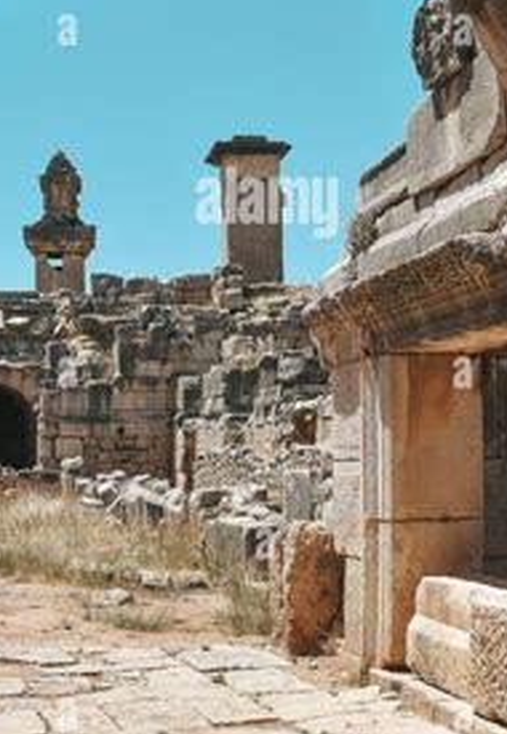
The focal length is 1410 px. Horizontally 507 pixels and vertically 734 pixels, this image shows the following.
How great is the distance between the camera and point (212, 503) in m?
15.3

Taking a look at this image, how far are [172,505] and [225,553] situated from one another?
304cm

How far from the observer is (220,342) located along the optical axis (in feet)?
70.1

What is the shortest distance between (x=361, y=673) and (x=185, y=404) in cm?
1223

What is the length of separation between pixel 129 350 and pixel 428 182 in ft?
44.3

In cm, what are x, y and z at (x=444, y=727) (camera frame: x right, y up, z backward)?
(93, -175, -705)

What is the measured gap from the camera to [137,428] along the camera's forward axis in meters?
21.4

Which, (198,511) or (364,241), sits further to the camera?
(198,511)

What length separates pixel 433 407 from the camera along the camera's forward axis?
319 inches

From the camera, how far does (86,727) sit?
7.28m

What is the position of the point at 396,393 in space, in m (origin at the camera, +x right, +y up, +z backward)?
(0.81, -0.15, -8.05)

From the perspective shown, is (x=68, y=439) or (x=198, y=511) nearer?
(x=198, y=511)

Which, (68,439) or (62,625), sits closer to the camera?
(62,625)

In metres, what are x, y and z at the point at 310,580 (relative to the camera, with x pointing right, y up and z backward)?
(0.36, -1.34, -9.05)

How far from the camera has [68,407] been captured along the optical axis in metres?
21.6

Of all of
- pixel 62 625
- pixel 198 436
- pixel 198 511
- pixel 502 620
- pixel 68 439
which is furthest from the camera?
pixel 68 439

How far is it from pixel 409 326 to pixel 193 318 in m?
15.0

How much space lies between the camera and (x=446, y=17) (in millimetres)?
7967

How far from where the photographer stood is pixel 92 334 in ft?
77.2

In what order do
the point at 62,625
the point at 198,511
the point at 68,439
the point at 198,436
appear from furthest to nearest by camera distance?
the point at 68,439 > the point at 198,436 > the point at 198,511 > the point at 62,625

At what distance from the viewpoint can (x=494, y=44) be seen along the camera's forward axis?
609cm

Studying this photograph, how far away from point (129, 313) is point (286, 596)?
683 inches

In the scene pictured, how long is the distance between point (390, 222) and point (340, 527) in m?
1.92
